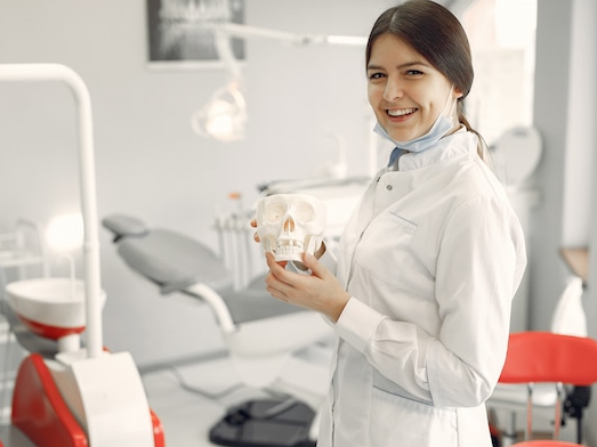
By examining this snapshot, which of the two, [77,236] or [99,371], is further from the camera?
[77,236]

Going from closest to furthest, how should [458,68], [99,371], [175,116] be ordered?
[458,68], [99,371], [175,116]

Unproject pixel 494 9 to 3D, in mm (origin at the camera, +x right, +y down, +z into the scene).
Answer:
(1246, -1358, 5039)

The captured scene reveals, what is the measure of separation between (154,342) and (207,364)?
1.06 ft

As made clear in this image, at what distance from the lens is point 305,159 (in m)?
4.46

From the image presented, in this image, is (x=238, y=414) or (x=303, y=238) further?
(x=238, y=414)

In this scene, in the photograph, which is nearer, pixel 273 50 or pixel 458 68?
pixel 458 68

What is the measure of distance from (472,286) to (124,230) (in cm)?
249

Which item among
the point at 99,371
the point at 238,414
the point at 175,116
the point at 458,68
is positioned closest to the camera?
the point at 458,68

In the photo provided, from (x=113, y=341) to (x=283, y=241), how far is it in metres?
2.87

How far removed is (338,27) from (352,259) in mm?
3428

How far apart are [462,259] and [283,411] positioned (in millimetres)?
2434

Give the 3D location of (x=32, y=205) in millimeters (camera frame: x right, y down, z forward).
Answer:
(-1220, -81, 3640)

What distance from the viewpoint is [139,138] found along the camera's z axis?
3918mm

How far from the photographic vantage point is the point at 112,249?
3903mm

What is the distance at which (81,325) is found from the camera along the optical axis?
231 centimetres

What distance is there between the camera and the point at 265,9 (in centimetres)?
423

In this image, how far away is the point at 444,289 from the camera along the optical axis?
1.17 meters

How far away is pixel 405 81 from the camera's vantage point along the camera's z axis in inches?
47.2

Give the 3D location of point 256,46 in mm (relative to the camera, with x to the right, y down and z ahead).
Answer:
(-226, -949, 4244)

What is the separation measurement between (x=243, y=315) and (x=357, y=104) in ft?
6.30

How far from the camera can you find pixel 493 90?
16.8ft

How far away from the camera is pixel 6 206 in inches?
141
